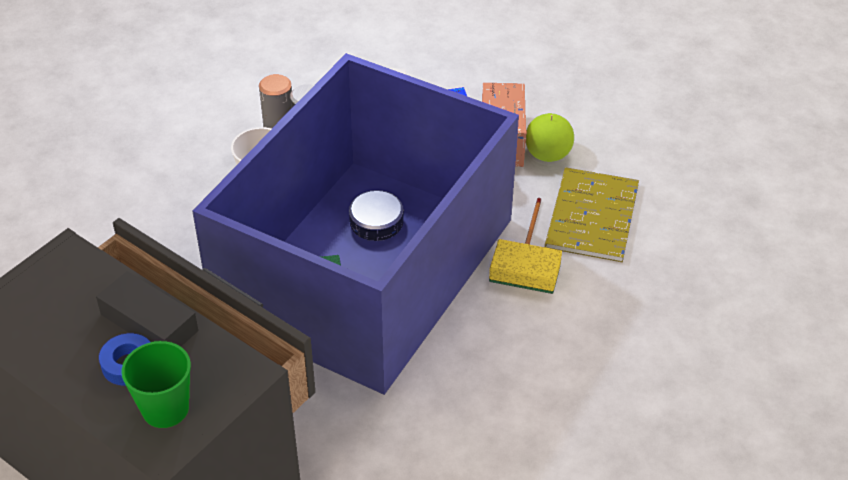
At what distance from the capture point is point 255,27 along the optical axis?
7.947ft

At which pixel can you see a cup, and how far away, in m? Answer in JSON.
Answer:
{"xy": [157, 376], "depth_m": 1.474}

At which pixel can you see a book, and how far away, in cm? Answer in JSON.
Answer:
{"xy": [592, 214], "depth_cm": 206.5}

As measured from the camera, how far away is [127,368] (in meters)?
1.429

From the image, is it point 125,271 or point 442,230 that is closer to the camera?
point 125,271

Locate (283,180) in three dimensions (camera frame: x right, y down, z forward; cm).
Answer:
(-21.2, -9.0, 195.5)

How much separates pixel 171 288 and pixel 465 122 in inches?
21.01

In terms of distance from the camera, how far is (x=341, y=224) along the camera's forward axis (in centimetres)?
206.0

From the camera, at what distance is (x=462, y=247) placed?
1.901m

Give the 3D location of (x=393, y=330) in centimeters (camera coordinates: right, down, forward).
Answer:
(-4.1, 12.3, 176.5)

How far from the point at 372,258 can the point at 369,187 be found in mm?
159

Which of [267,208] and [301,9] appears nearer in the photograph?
[267,208]

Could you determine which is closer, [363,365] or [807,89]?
[363,365]

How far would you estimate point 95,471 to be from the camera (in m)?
1.522

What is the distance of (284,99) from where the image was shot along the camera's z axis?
2096 mm

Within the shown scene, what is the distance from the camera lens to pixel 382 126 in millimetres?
2063

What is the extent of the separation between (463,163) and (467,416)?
1.398ft

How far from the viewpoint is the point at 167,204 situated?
2094 millimetres

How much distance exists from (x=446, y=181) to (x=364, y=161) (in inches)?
6.13
